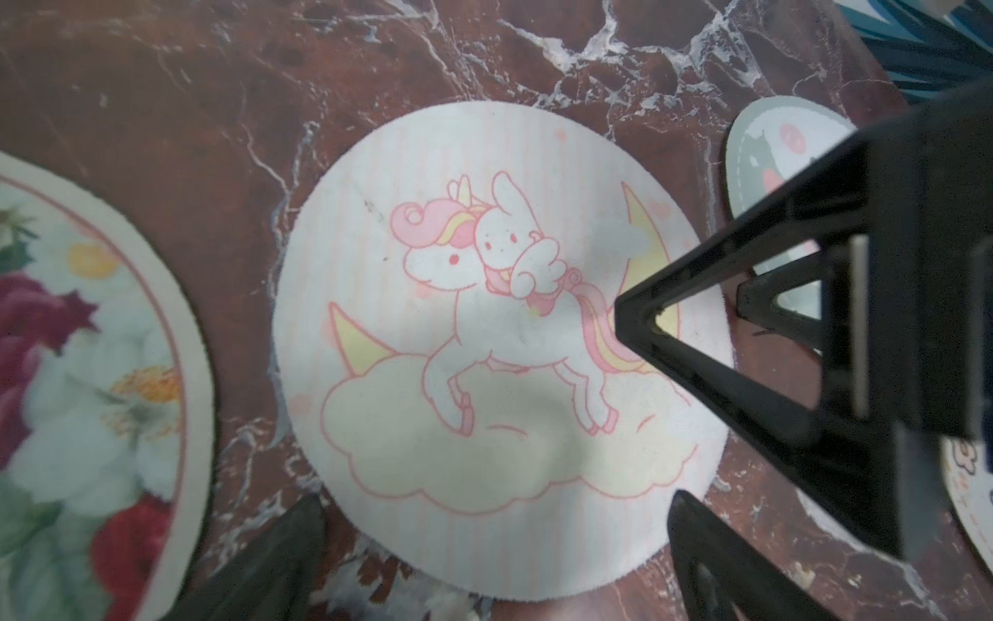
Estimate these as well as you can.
How far is the unicorn coaster seen at [484, 350] in front of your fingers, counting only the gripper's forward direction? I need it in cm. Digits only. 4.3
Work out how much the end effector should move sideways and vertically to point at the unicorn coaster seen at [484, 350]. I need it in cm. left 0.4, up 1.9
